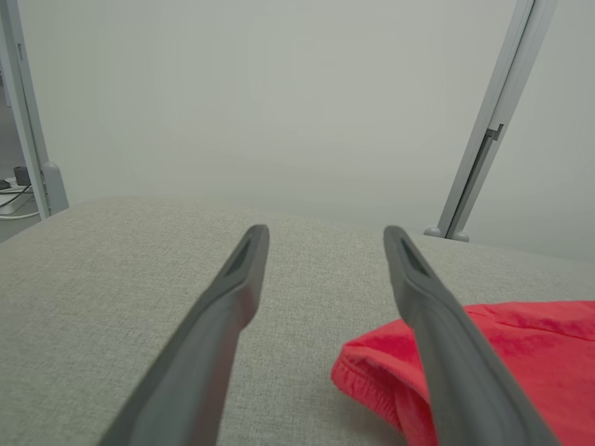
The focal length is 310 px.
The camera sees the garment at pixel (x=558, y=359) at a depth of 7.1 inches.
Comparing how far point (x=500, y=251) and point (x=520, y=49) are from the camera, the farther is point (x=520, y=49).
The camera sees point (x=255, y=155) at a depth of 28.1 inches.
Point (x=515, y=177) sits 24.7 inches from the camera.
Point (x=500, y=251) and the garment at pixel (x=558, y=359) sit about 10.0 inches from each other.
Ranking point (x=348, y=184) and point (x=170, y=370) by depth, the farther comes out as point (x=348, y=184).
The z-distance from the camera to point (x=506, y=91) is 21.8 inches.
